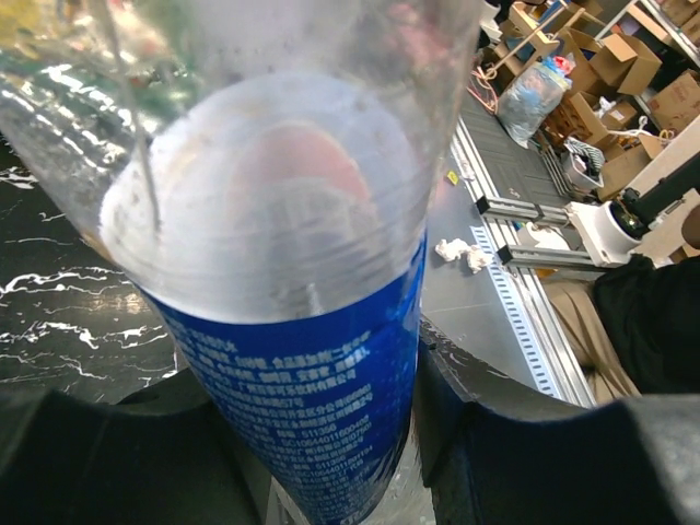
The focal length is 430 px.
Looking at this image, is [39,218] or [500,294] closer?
[39,218]

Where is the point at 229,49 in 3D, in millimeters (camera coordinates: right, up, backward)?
(-14, 24, -47)

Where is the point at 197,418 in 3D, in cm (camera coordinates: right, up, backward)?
(-2.4, -2.4, -6.7)

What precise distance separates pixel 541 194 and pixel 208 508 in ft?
9.937

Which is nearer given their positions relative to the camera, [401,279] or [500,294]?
[401,279]

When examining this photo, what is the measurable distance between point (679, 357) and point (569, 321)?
19.4cm

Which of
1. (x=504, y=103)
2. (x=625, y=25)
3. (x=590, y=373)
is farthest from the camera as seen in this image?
(x=625, y=25)

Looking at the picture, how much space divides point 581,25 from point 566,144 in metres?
1.619

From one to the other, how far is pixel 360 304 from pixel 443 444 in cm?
4.8

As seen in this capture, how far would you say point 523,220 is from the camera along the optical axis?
2.836 ft

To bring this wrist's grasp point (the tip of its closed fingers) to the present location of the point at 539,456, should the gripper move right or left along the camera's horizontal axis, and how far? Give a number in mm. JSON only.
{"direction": "right", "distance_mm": 24}

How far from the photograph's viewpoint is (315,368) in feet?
0.205

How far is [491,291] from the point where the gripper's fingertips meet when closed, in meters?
0.613

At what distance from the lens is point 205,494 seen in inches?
2.70

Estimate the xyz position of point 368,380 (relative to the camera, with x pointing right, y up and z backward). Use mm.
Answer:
(3, -19, -71)

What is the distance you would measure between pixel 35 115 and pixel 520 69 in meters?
3.707

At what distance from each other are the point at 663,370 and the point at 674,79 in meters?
3.659

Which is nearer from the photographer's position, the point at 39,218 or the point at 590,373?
the point at 39,218

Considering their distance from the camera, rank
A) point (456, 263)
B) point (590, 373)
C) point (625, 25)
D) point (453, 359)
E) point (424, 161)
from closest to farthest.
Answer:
point (424, 161) < point (453, 359) < point (456, 263) < point (590, 373) < point (625, 25)

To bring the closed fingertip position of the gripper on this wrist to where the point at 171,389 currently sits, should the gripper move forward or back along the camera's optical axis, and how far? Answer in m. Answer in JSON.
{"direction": "back", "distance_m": 0.069}

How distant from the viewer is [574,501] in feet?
0.149

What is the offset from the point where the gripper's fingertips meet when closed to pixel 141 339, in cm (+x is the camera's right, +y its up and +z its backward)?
(-20.7, -5.4, -27.3)

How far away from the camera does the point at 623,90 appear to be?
10.871 feet

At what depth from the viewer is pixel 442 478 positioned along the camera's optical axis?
9.2 cm

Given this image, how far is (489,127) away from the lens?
2923 millimetres

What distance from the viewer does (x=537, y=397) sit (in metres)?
0.077

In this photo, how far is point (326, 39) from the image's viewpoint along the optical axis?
48 millimetres
